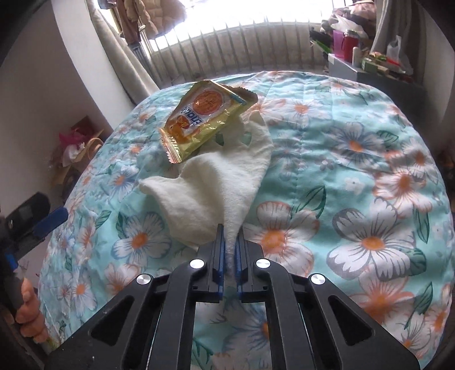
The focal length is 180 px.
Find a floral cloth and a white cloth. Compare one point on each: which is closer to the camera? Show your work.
Floral cloth: at (351, 203), depth ≈ 11.0 cm
White cloth: at (217, 184), depth ≈ 13.0 cm
Comparison: 11.0 < 13.0
Closer to the camera: floral cloth
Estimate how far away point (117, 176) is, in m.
0.206
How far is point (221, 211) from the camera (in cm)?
12.0
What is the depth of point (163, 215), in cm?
15.0
